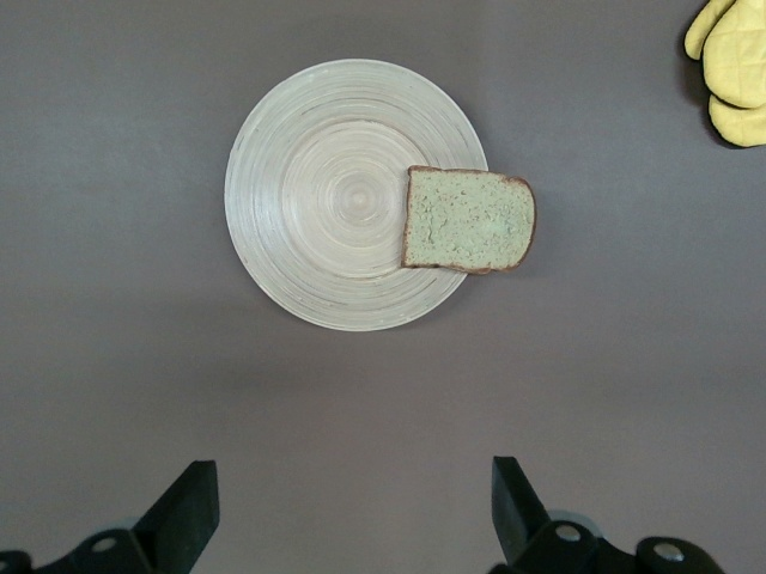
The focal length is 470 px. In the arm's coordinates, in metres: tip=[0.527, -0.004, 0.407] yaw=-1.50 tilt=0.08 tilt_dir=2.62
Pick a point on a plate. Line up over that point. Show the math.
Plate: pixel (323, 239)
Going straight down, the gripper lands at: (392, 293)
Error right in the picture ≈ -0.082 m
Error up in the picture ≈ 0.066 m
Picture right, in the arm's axes = (cos(yaw), sin(yaw)) = (cos(-1.50), sin(-1.50)) = (0.071, -0.997)
Picture up, in the arm's axes = (-sin(yaw), cos(yaw)) = (0.997, 0.071)
Move = error right × picture right + error up × picture up = -0.082 × (0.071, -0.997) + 0.066 × (0.997, 0.071) = (0.060, 0.086) m
Goal = tip + move = (0.527, -0.004) + (0.060, 0.086) = (0.587, 0.082) m
Distance to move = √(0.060² + 0.086²) = 0.105 m
Already lined up (within 0.02 m)? 0.105 ≥ 0.02, so no
